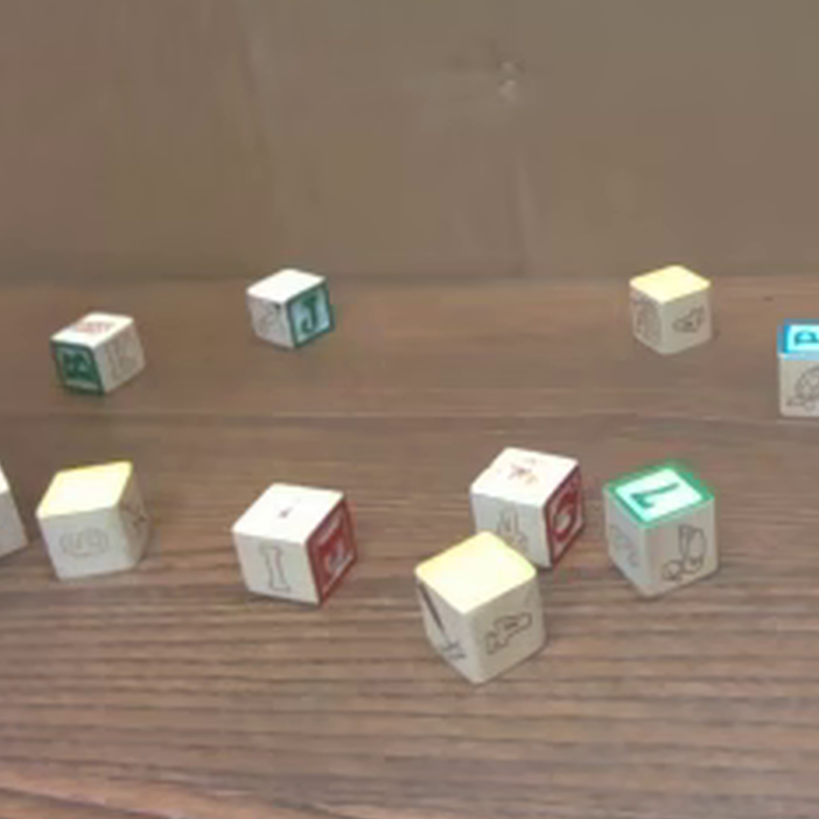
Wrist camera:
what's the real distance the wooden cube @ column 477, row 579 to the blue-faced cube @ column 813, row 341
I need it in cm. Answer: 19 centimetres
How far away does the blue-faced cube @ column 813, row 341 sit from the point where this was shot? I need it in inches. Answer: 19 inches
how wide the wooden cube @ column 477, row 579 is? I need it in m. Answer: 0.04 metres
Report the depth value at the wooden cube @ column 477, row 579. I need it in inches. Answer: 14 inches
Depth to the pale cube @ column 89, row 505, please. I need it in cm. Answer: 43 centimetres
